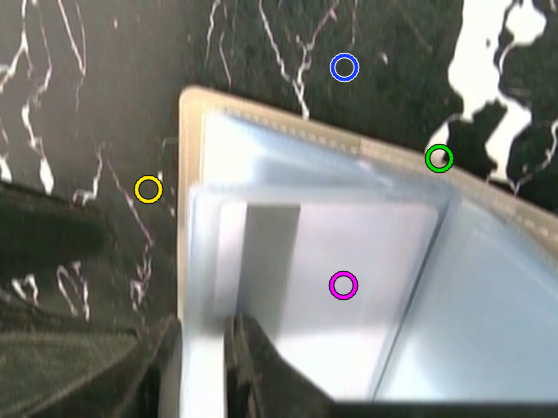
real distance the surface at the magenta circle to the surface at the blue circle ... 0.058 m.
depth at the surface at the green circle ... 0.142 m.
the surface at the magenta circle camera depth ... 0.153 m.
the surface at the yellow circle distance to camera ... 0.204 m.
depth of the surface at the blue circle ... 0.146 m.
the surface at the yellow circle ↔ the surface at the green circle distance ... 0.108 m.
